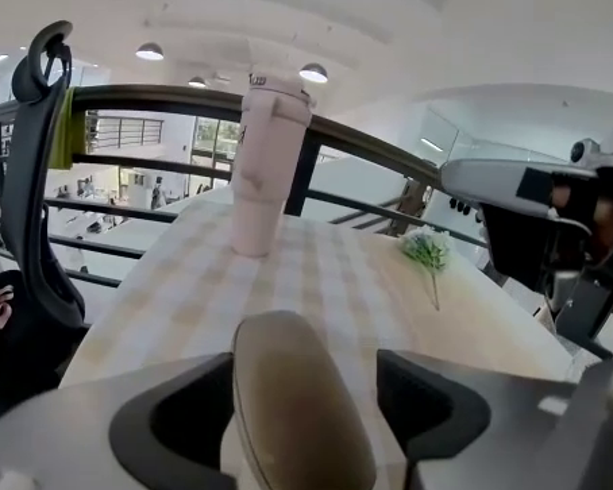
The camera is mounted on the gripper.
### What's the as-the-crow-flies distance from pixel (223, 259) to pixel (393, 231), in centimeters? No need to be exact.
About 261 centimeters

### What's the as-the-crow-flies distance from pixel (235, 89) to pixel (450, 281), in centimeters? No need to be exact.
About 711 centimeters

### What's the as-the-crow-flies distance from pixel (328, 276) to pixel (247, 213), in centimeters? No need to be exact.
About 17 centimeters

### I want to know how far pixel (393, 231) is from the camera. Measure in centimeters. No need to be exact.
About 256 centimeters

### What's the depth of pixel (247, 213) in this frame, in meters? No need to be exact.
About 0.29 meters

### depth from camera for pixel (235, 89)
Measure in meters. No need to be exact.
About 5.12 meters

